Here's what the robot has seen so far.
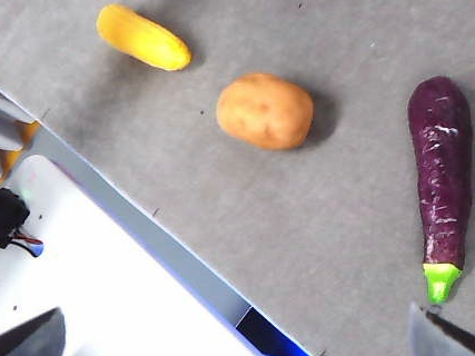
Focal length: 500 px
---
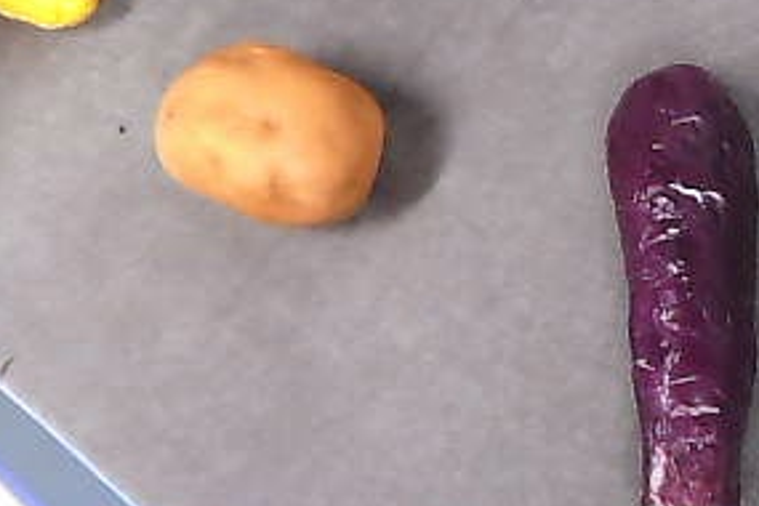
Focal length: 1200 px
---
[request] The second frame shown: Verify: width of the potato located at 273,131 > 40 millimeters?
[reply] Yep
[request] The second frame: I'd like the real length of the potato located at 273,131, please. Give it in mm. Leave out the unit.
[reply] 86
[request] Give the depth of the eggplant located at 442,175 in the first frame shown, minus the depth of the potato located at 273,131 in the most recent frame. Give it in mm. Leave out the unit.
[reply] -58
